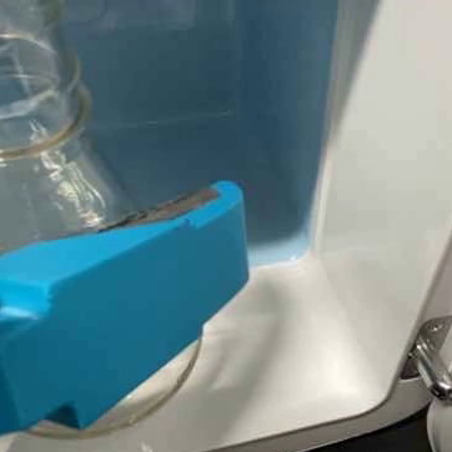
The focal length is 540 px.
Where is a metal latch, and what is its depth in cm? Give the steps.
Position in the image: (425, 362)
Edge pixels: (422, 327), (441, 399)
Apparent size = sqrt((441 - 422)^2 + (399 - 327)^2) = 74 px
Actual size ≈ 2.3 cm
Distance from the camera = focal length * actual size / apparent size = 540 * 2.3 / 74 = 16.8 cm
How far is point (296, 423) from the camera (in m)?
0.189
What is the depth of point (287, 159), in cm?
24.0
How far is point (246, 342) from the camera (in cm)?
20.9
